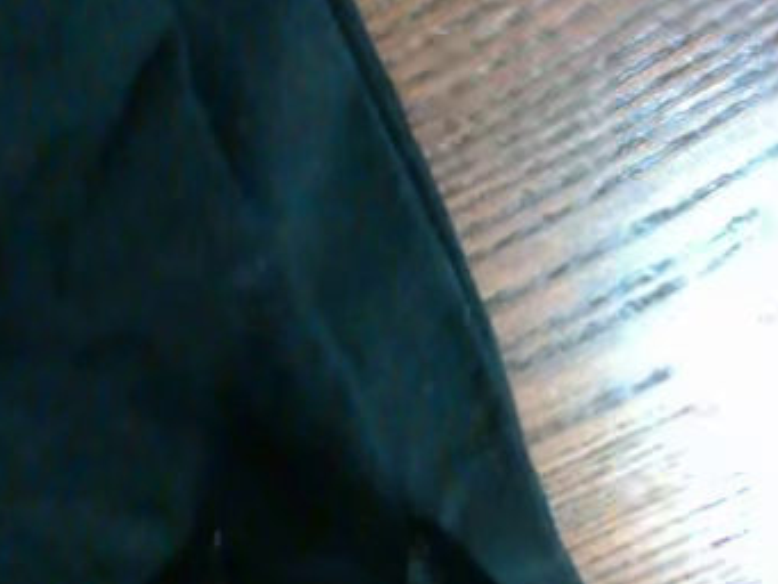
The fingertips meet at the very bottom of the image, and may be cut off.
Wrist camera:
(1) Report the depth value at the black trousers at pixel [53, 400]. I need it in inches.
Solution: 4 inches
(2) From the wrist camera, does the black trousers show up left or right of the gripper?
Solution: left
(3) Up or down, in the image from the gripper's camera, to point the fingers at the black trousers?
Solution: up
